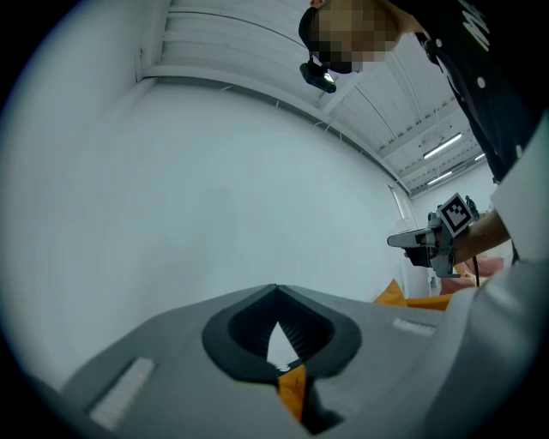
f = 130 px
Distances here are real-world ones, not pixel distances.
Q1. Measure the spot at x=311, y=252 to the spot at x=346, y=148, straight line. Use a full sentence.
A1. The distance from the spot at x=311, y=252 to the spot at x=346, y=148 is 172.5 centimeters.

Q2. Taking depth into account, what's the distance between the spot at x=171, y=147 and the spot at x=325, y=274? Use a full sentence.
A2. As the crow flies, the spot at x=171, y=147 to the spot at x=325, y=274 is 109.6 centimeters.

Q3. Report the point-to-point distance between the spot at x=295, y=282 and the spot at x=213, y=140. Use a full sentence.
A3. The direct distance between the spot at x=295, y=282 and the spot at x=213, y=140 works out to 90.7 centimeters.

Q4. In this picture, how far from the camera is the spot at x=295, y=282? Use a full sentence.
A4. Seen from the camera, the spot at x=295, y=282 lies at a depth of 59.5 centimeters.

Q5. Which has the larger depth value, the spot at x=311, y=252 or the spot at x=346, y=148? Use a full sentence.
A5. For the spot at x=311, y=252 versus the spot at x=346, y=148, the deeper object is the spot at x=346, y=148.

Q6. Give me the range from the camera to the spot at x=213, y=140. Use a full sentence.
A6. From the lens, the spot at x=213, y=140 is about 64.6 centimeters away.

